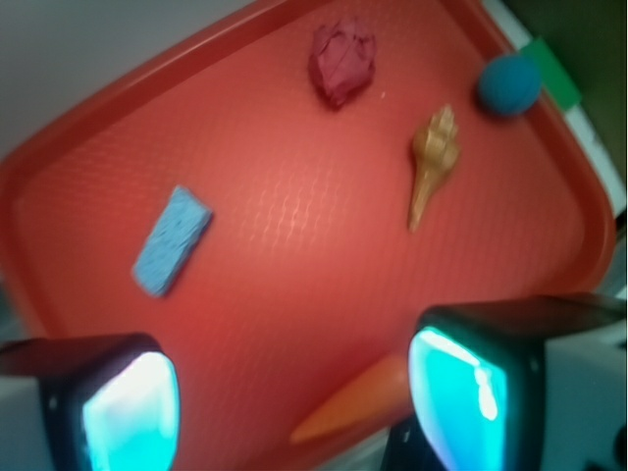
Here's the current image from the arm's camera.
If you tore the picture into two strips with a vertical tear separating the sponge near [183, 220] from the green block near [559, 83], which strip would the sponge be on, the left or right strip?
left
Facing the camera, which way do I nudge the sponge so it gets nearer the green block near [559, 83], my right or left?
left
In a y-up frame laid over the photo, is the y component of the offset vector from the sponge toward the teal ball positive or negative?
positive
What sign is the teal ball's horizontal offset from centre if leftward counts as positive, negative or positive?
negative
